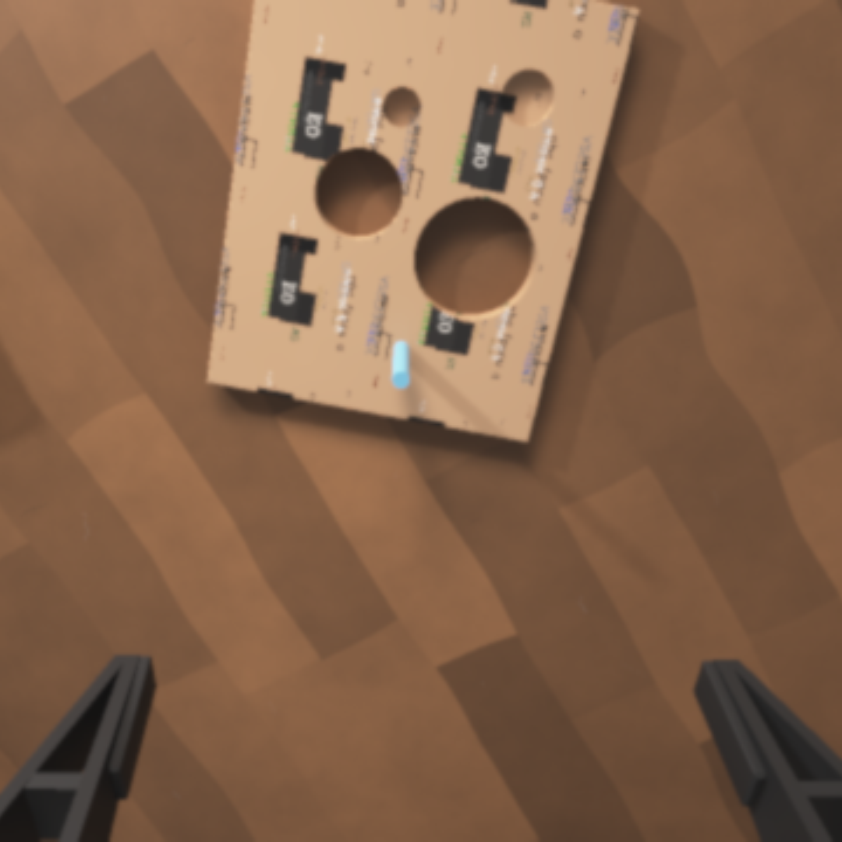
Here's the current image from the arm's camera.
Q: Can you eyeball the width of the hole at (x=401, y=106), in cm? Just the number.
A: 1.6
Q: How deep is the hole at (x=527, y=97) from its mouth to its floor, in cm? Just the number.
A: 0.6
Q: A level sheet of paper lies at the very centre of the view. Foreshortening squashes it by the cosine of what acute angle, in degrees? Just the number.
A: 18
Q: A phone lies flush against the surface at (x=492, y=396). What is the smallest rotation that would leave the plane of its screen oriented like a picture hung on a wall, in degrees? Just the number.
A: 90
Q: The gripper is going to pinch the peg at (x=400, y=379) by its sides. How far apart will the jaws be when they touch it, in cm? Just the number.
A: 0.7
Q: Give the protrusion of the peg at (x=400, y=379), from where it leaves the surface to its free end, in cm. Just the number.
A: 5.4
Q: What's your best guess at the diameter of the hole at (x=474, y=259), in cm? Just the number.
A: 5.3
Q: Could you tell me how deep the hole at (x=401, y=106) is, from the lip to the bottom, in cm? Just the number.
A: 0.7
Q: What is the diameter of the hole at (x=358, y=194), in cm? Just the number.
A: 3.8
